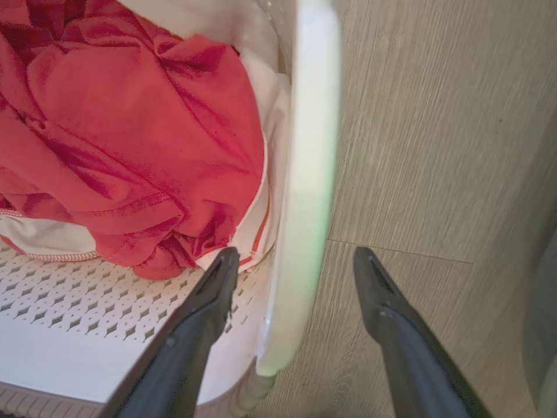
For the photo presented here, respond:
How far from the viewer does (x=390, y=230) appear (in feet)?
0.841

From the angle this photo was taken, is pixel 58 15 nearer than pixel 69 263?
Yes

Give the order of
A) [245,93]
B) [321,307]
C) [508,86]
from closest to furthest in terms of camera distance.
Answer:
[245,93] → [508,86] → [321,307]

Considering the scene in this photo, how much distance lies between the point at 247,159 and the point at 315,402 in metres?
0.315

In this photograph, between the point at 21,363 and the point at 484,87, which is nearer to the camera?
the point at 21,363

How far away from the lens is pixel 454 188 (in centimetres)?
23.3

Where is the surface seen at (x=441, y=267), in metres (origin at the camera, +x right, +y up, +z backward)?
(0.155, -0.056, -0.265)

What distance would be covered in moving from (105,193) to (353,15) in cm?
20.7

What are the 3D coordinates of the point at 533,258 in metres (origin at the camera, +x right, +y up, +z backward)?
(0.237, -0.046, -0.251)

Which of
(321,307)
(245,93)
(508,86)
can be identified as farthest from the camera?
(321,307)

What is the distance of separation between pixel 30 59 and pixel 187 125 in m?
0.104

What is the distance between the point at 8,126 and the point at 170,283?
138mm

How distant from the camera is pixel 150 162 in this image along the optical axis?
0.596ft

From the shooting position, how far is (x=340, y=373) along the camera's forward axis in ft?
1.033

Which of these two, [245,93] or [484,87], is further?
[484,87]

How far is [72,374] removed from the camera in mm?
167

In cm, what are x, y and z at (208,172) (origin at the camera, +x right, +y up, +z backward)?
(-4.4, 2.3, -18.1)

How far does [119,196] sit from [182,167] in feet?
0.134

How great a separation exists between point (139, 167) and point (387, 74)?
0.188m

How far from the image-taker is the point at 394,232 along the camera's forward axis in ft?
0.842

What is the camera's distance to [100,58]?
172 mm

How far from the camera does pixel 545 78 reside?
194 mm

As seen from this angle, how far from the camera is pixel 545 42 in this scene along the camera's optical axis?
187mm
